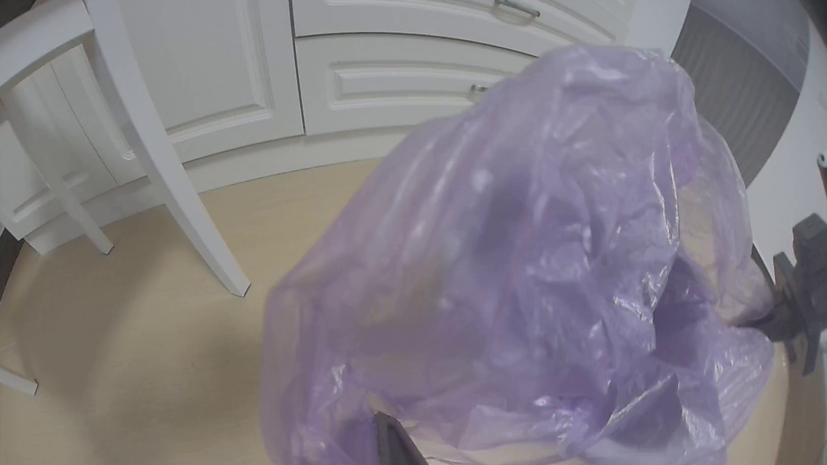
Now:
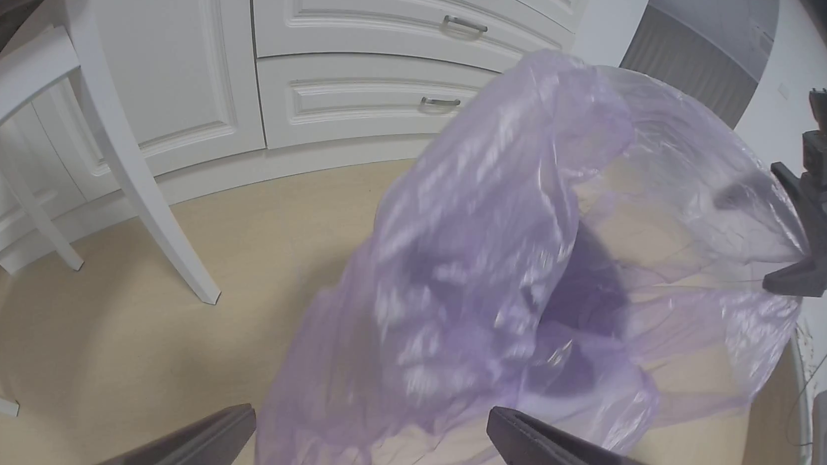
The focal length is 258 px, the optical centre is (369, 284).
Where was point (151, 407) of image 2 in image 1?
[170, 399]
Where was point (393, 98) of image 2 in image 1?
[441, 84]
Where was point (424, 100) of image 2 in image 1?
[474, 88]
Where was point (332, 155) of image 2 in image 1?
[374, 144]
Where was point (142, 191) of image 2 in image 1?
[165, 172]
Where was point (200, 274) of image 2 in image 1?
[229, 264]
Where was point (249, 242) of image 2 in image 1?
[283, 232]
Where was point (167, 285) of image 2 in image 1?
[196, 273]
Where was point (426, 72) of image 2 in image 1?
[476, 57]
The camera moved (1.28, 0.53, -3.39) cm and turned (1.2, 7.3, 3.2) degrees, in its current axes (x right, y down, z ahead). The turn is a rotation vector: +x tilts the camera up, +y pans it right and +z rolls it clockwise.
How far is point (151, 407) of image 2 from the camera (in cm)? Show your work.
Match in image 1: (170, 399)
Lens distortion: too large to triangulate
Depth by eye ≈ 27.3 cm
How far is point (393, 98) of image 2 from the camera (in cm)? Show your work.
Match in image 1: (441, 84)
Lens distortion: too large to triangulate
Depth by eye ≈ 47.6 cm
